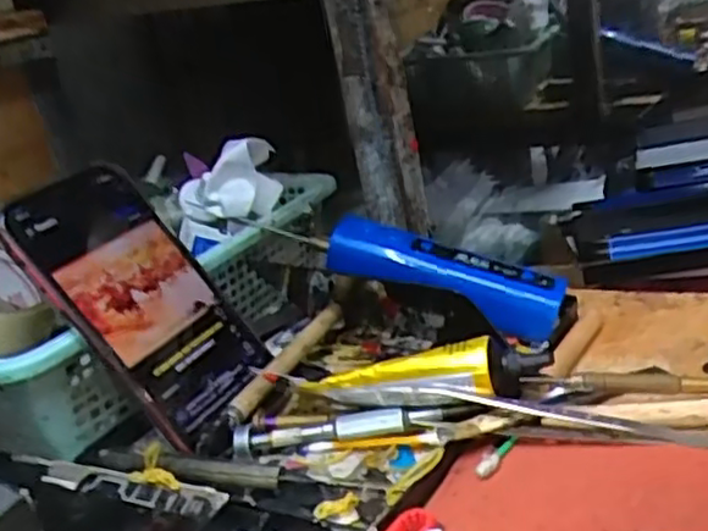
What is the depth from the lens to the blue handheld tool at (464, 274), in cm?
44.3
